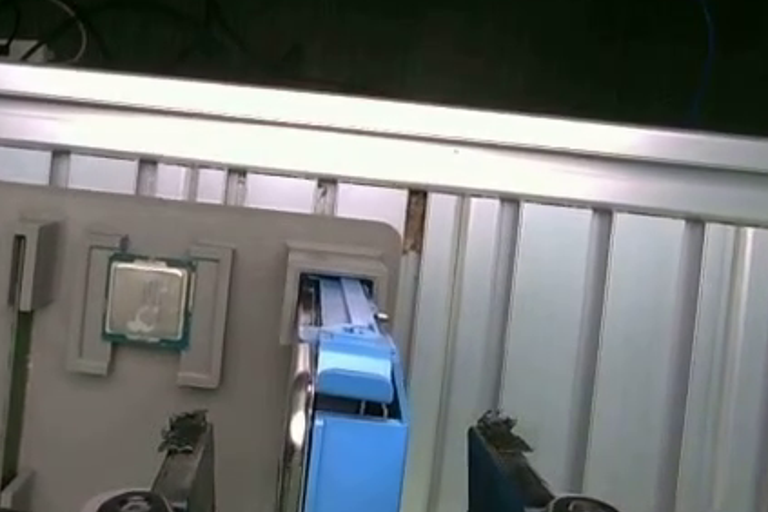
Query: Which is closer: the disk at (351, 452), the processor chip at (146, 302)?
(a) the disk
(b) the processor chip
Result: a
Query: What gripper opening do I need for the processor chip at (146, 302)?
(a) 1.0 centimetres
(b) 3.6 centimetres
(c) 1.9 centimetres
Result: b
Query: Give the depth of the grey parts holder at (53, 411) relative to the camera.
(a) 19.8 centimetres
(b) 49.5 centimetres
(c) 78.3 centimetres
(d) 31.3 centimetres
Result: d
